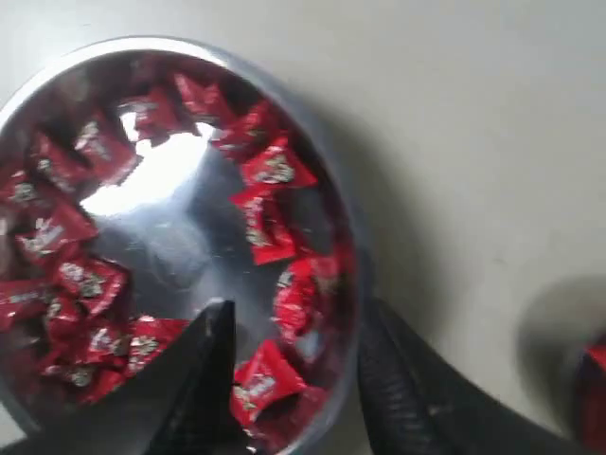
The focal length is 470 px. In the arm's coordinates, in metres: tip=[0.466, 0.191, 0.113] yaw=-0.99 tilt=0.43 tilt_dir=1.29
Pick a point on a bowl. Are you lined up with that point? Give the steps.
Bowl: pixel (58, 77)
Spot straight below the gripper: (355, 274)
Offset right in the image ~ -0.160 m
Offset up in the image ~ 0.094 m
Image right, in the arm's axes = (cos(yaw), sin(yaw)) = (cos(-0.99), sin(-0.99)) = (0.549, -0.836)
Image up, in the arm's axes = (-sin(yaw), cos(yaw)) = (0.836, 0.549)
Move = offset right * image right + offset up * image up = -0.160 * (0.549, -0.836) + 0.094 * (0.836, 0.549) = (-0.009, 0.185) m
Goal = tip + move = (0.466, 0.191) + (-0.009, 0.185) = (0.457, 0.376) m
Length of the move = sqrt((-0.009)**2 + 0.185**2) = 0.185 m
Lined up (within 0.02 m)? 0.185 >= 0.02, so no
